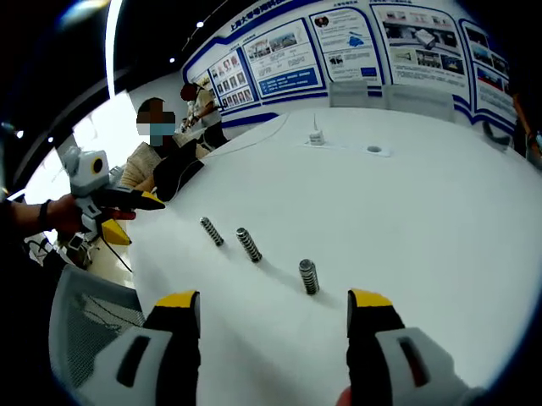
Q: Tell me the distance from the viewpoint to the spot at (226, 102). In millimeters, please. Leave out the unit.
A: 3104
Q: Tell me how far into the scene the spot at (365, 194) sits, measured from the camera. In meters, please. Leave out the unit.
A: 0.280
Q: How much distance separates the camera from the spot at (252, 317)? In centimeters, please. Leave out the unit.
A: 17.7
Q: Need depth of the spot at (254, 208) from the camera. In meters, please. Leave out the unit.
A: 0.338
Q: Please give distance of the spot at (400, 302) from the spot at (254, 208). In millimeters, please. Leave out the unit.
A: 284
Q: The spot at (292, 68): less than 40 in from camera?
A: No.
